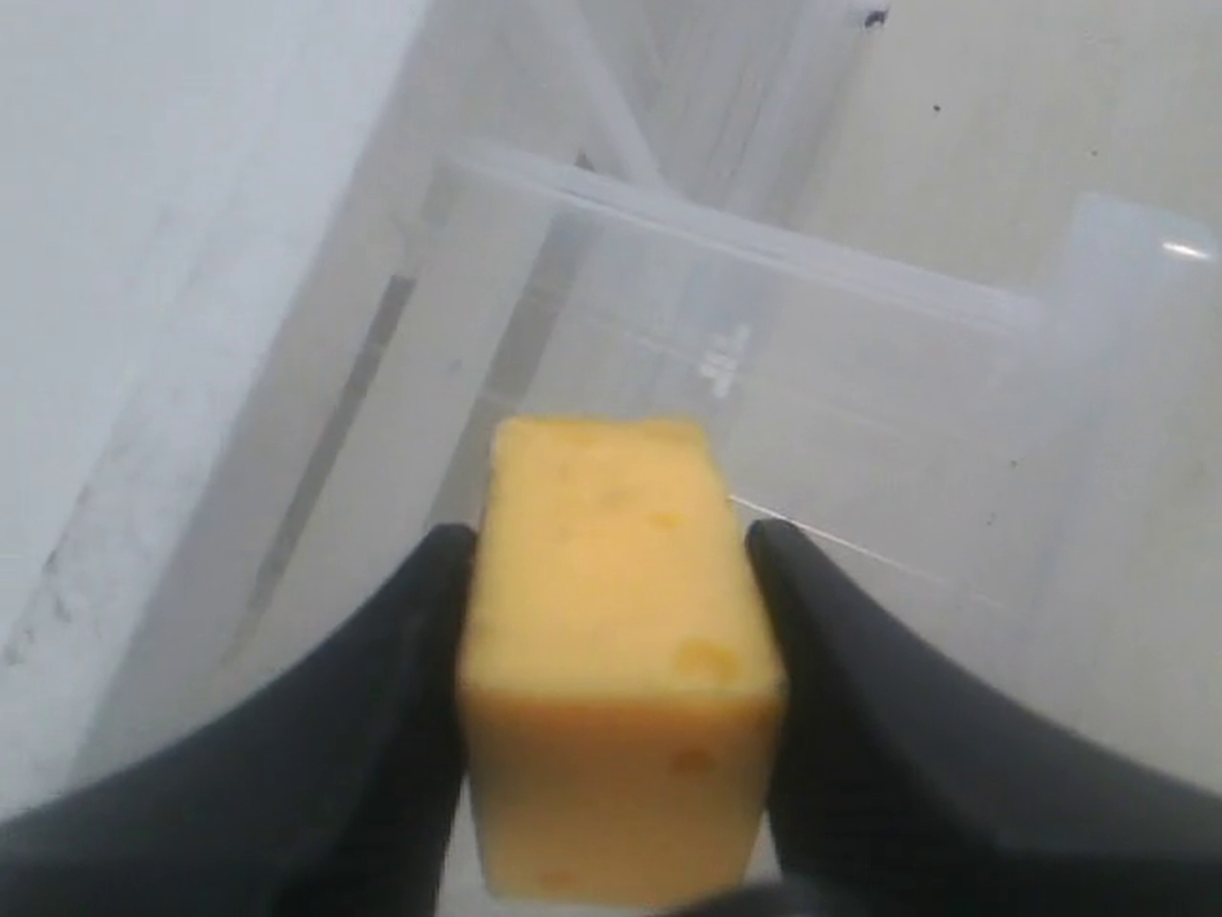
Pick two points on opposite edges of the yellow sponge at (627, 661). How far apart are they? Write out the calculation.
Physical span: about 3.2 cm
Opposite edges: (459, 657), (782, 666)
Span in pixels = sqrt((782 - 459)^2 + (666 - 657)^2) = 323 px
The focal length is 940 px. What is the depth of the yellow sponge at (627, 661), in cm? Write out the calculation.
Depth = focal length * physical span / span in pixels = 940 * 3.2 / 323 = 9.3 cm
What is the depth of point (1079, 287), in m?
0.334
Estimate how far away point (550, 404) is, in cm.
23.9
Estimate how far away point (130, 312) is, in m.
0.151
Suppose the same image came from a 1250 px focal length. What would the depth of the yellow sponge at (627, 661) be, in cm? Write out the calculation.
Depth = focal length * physical span / span in pixels = 1250 * 3.2 / 323 = 12.4 cm
